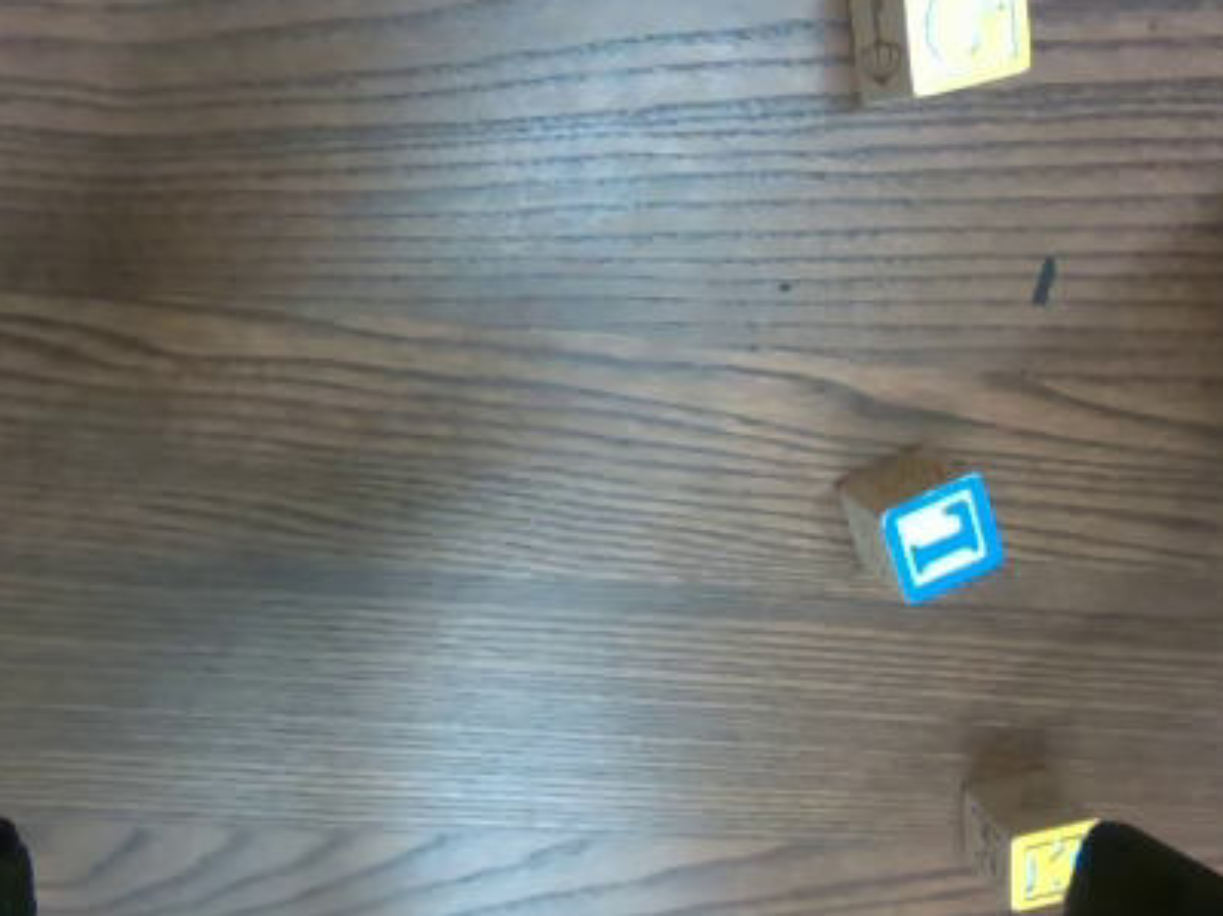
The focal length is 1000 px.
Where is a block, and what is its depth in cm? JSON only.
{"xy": [942, 35], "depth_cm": 23.3}
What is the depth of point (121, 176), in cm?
25.0
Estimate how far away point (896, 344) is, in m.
0.288
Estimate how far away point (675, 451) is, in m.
0.290
